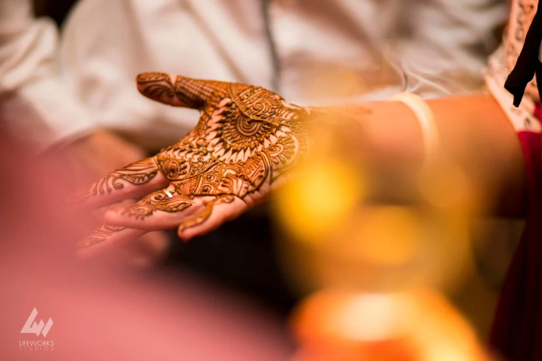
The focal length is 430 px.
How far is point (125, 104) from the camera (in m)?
0.340
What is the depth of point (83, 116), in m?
0.343
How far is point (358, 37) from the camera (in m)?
0.332
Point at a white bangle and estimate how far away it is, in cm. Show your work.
Location: (423, 122)
Edge pixels: (408, 92), (436, 156)
Size in the image = sqrt((436 - 408)**2 + (156 - 92)**2) = 70 px
Actual size ~ 4.6 cm
Depth = focal length * actual size / size in the image = 430 * 4.6 / 70 = 28.3 cm
